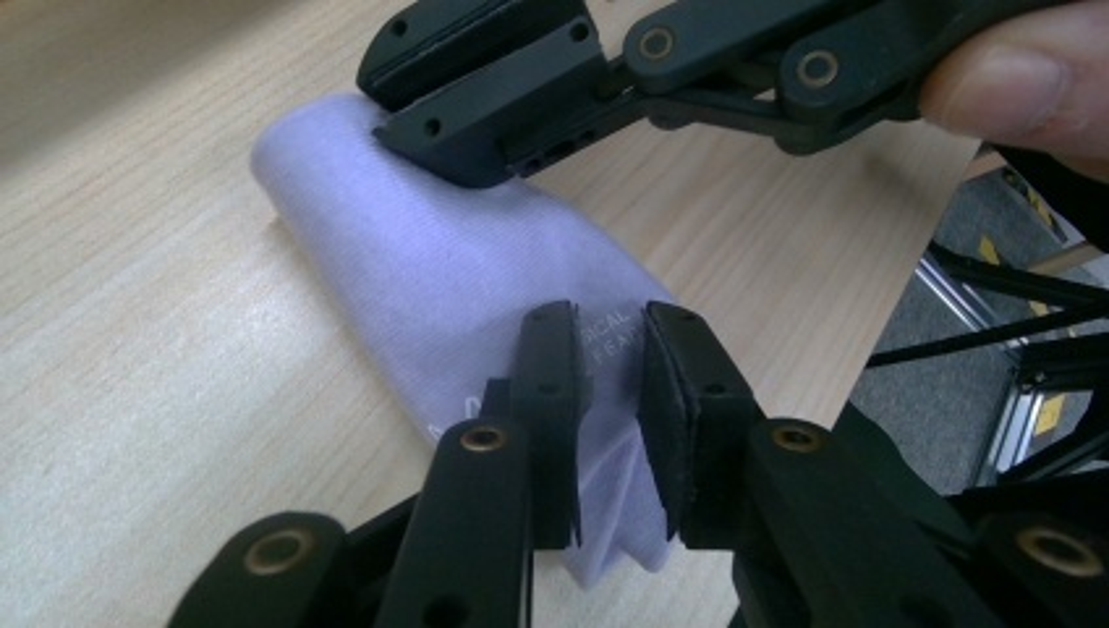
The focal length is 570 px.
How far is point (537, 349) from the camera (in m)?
0.080
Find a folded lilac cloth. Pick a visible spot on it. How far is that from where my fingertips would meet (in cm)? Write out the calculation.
Where the fingertips would meet: at (603, 352), depth ≈ 11.4 cm
Folded lilac cloth: at (432, 281), depth ≈ 8.9 cm
Forward = object depth - fingertip depth = 8.9 - 11.4 = -2.5 cm
Right of the fingertips ≈ -2.9 cm
Down from the fingertips ≈ -1.3 cm
Straight-line distance = √(forward² + right² + down²) = √((-2.5)² + (-2.9)² + (-1.3)²) = 4.0 cm
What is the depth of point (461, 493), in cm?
5.6
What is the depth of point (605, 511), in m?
0.092
